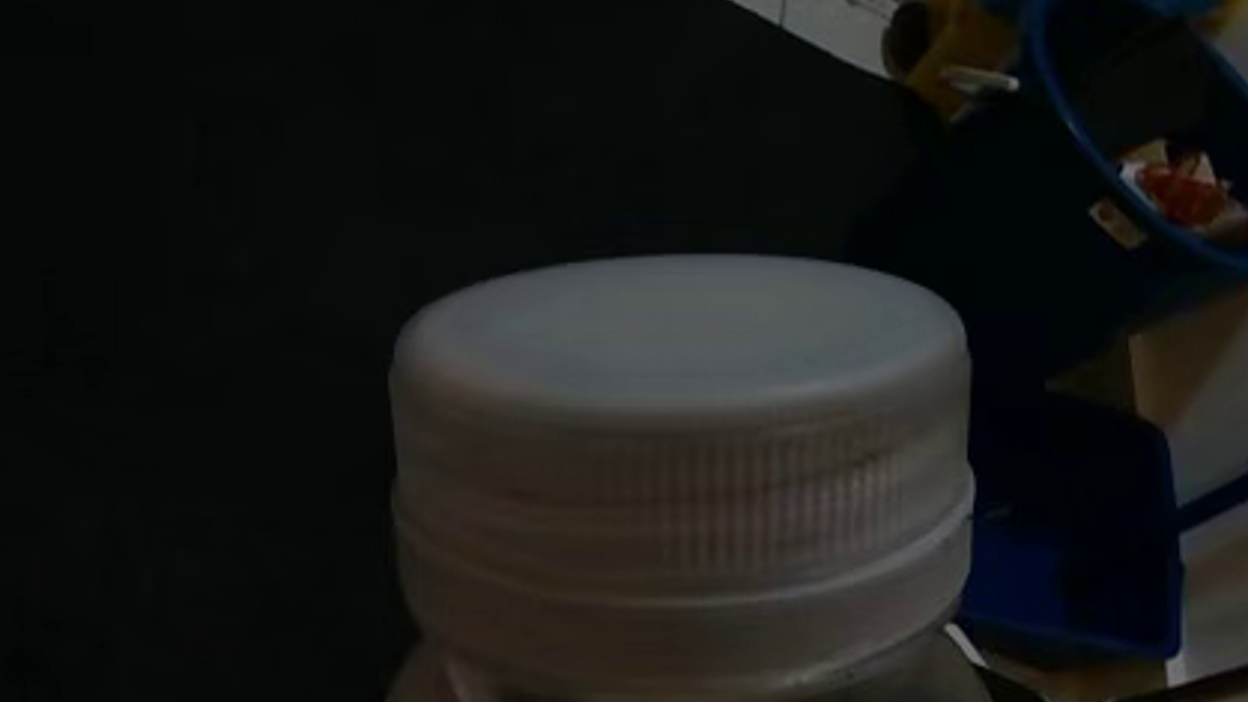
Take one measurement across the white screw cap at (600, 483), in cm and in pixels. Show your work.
True size ≈ 3.4 cm
Endpoints: (395, 483), (971, 483)
Size in the image = 971 - 395 = 576 px
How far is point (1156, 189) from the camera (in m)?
0.633
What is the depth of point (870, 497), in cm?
6.4
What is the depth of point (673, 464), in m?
0.062
